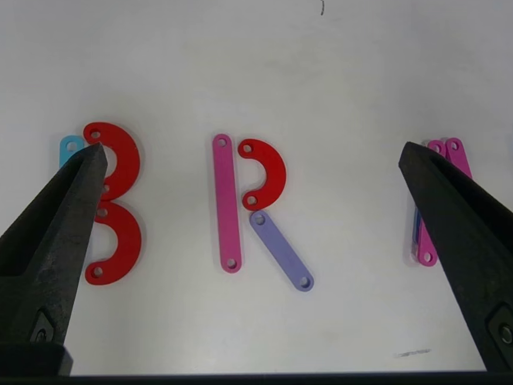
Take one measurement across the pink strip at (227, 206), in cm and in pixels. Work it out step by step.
Real span ≈ 13.1 cm
Endpoints: (222, 133), (232, 272)
Apparent span = √((232 − 222)² + (272 − 133)²) = 139 px
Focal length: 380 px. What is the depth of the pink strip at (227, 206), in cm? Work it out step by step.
Distance from the camera = focal length × real span / apparent span = 380 × 13.1 / 139 = 35.8 cm
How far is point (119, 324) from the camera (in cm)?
32.1
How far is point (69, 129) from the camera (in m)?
0.347
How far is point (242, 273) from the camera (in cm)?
34.6
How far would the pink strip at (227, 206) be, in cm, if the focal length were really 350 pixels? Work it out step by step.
Distance from the camera = focal length × real span / apparent span = 350 × 13.1 / 139 = 33.0 cm
